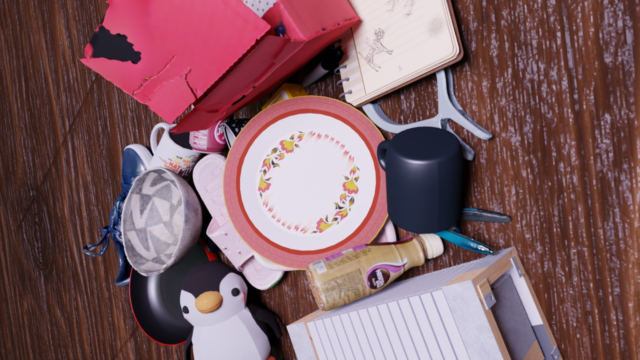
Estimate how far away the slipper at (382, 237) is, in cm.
64.1
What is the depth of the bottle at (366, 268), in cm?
55.3
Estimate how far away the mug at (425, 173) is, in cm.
53.0
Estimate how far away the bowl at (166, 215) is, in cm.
78.6
